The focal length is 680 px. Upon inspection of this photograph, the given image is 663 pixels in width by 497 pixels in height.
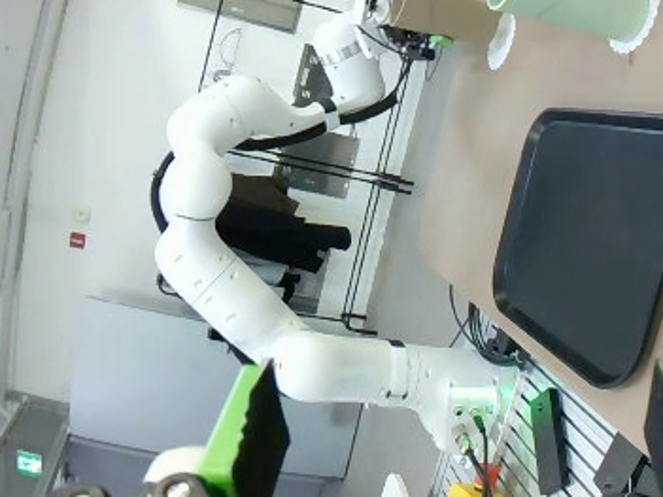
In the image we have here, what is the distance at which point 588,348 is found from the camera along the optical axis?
2.102 feet

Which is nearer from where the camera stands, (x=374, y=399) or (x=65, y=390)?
(x=374, y=399)

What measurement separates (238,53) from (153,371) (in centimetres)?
219.6

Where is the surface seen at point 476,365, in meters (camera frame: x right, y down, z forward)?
(0.243, 0.201, 1.120)

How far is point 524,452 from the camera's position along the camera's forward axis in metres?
1.007

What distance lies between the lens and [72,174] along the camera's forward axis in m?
4.527

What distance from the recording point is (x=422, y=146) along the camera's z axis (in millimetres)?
4400

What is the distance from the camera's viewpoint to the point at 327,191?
184.19 inches

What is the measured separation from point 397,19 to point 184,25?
3729mm

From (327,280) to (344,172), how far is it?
2.554ft

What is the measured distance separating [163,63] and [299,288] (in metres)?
1.828

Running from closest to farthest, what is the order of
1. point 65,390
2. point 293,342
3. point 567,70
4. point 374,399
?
point 567,70 < point 293,342 < point 374,399 < point 65,390

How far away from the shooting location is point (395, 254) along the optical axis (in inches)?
177.20

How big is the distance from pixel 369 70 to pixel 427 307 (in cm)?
266.3

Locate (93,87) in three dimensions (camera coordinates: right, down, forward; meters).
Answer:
(-1.671, -1.068, 4.405)

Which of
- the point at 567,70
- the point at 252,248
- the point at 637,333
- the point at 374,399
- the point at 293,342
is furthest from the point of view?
the point at 252,248

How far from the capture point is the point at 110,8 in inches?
169.00

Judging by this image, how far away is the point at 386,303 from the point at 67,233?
7.581 feet

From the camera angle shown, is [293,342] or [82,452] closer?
[293,342]

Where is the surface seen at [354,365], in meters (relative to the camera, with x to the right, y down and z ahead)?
(0.033, 0.184, 1.055)

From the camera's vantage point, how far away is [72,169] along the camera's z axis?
4.517 m

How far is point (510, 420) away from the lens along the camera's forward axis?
1051 mm

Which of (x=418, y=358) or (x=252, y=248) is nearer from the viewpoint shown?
(x=418, y=358)
